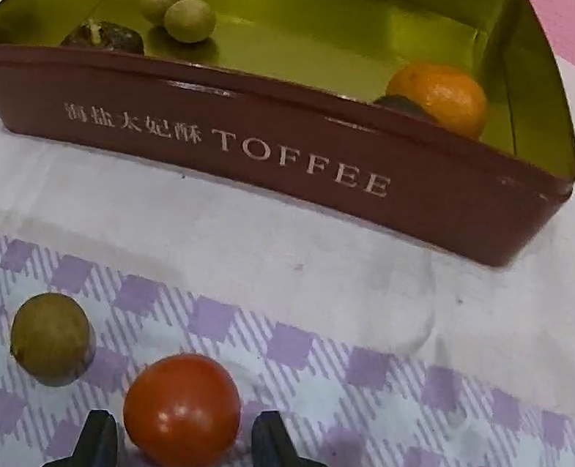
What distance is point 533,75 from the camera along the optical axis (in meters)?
0.178

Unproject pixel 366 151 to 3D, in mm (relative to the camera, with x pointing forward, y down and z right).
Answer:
(137, -26, 25)

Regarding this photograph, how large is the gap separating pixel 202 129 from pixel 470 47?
18.5 centimetres

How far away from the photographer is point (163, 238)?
0.151 meters

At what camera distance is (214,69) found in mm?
126

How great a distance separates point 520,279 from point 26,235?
7.42 inches

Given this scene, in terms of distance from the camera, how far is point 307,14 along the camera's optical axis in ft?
0.775

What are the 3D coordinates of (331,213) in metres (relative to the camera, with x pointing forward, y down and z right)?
(0.164, -0.007, 0.016)

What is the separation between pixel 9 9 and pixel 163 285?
15.0 centimetres

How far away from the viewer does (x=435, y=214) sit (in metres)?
0.150

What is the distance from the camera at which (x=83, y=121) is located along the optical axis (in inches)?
6.27

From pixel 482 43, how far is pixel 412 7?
0.048m

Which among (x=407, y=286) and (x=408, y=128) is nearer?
(x=408, y=128)

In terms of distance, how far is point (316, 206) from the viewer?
165 millimetres

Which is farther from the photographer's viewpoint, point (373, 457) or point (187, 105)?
point (187, 105)

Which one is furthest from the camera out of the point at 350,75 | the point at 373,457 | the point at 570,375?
the point at 350,75

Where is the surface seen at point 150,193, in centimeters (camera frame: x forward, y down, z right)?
(16.1, -1.6, -5.0)

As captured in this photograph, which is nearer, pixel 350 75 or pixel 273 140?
pixel 273 140

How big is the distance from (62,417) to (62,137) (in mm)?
116

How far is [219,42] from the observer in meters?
0.214

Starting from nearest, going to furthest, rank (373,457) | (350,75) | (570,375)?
(373,457) → (570,375) → (350,75)

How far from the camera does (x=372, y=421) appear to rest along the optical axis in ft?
0.411

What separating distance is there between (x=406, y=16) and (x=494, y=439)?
0.754 feet
